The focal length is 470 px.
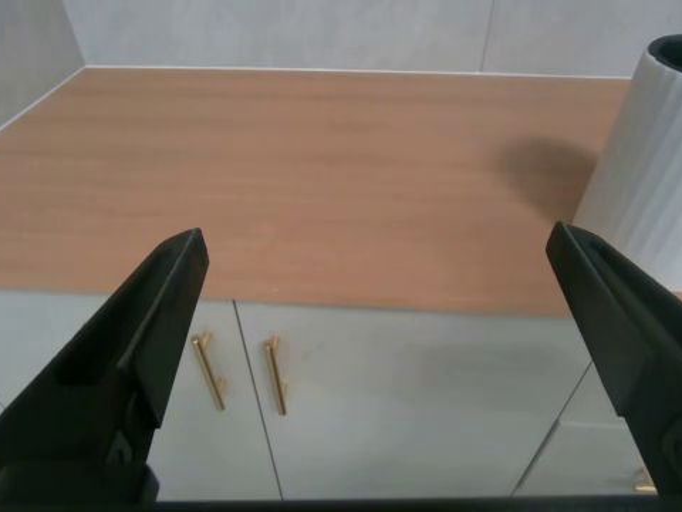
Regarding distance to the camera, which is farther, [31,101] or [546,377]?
[31,101]

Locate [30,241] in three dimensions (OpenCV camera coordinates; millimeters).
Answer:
(-347, -17, 516)

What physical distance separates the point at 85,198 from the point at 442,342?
464 mm

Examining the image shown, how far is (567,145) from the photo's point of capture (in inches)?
26.62

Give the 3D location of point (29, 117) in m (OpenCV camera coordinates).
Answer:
(-0.507, -0.226, 0.752)

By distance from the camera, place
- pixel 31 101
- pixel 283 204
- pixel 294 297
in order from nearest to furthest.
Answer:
pixel 294 297
pixel 283 204
pixel 31 101

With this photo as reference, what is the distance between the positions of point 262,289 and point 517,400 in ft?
1.18

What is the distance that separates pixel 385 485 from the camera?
84.9 centimetres

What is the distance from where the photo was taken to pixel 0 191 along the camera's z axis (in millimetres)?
590

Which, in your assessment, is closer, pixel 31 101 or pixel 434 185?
pixel 434 185

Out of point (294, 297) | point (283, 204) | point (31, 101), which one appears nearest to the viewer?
point (294, 297)

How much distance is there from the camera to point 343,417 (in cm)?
65.4

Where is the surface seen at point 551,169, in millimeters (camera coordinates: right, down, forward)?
(287, -117, 624)

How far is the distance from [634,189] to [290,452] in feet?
2.09

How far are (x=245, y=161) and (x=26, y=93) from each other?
1.400ft

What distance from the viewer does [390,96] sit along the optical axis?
814 mm

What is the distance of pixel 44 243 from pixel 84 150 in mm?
216

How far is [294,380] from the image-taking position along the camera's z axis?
1.924ft

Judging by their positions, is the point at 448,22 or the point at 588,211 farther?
the point at 448,22

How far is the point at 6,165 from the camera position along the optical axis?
0.64m

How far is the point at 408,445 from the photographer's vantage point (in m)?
0.70

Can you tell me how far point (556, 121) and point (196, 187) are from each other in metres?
0.57

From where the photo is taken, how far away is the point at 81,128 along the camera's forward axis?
721 millimetres
